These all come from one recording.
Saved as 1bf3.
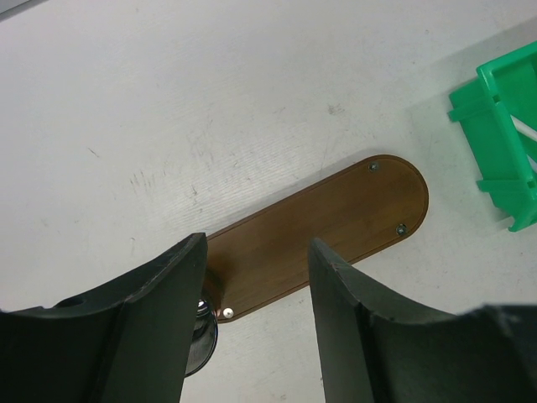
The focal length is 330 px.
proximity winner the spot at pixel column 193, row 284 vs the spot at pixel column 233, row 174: the spot at pixel column 193, row 284
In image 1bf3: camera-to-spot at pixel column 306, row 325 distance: 40.2 cm
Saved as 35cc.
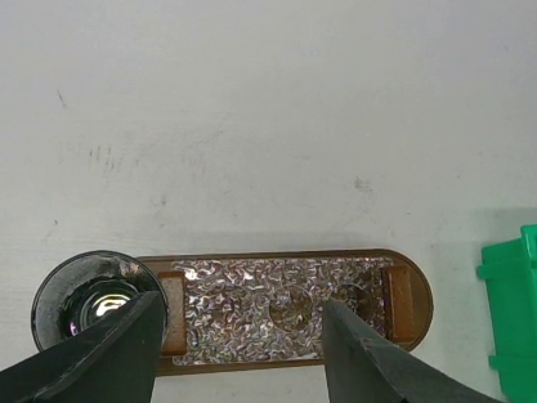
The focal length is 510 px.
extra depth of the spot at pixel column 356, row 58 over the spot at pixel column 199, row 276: 17.6 cm
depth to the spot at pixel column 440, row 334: 48.8 cm
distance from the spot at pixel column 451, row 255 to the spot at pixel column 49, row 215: 38.5 cm
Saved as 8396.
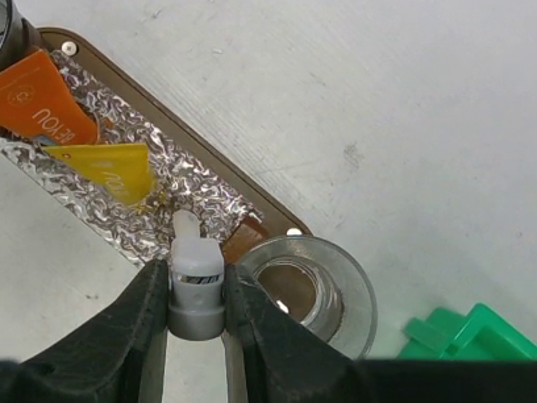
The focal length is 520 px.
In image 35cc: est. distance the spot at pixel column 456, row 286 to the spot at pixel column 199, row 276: 27.8 cm
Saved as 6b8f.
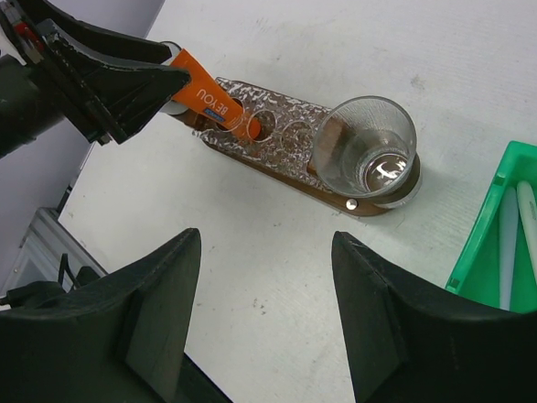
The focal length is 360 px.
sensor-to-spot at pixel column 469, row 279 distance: 34.4 cm
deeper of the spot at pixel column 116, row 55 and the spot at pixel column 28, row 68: the spot at pixel column 116, row 55
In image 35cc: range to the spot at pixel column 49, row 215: 44.2 cm
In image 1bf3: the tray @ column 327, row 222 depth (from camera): 37.0 cm
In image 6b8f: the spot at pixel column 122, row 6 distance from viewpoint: 64.4 cm
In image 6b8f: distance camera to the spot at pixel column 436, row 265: 36.4 cm
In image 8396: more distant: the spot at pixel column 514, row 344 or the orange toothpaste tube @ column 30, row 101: the spot at pixel column 514, row 344
